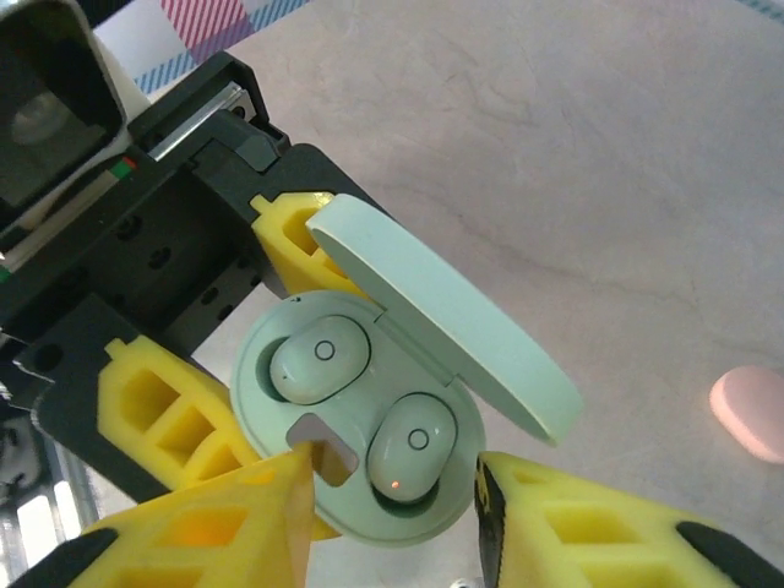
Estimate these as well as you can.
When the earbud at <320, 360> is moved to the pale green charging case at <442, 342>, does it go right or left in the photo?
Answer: Right.
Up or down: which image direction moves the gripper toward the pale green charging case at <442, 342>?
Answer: Up.
